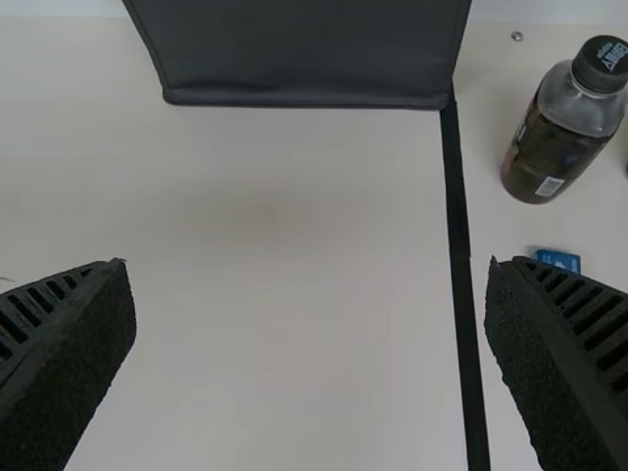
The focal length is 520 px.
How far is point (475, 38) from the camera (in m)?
0.590
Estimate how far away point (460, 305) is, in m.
0.454
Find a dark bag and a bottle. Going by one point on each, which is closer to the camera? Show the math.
Dark bag: at (300, 16), depth ≈ 44.1 cm
Bottle: at (577, 108), depth ≈ 38.2 cm
Comparison: 38.2 < 44.1
Closer to the camera: bottle
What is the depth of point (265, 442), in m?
0.404
